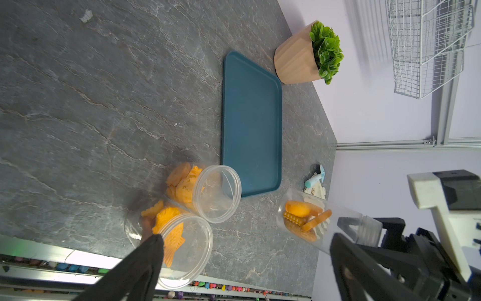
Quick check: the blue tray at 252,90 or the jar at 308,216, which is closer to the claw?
The jar.
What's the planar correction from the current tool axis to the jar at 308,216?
89 mm to the right, then 91 mm down.
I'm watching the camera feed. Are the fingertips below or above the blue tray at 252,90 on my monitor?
Below.
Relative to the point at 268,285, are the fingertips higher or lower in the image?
Higher.
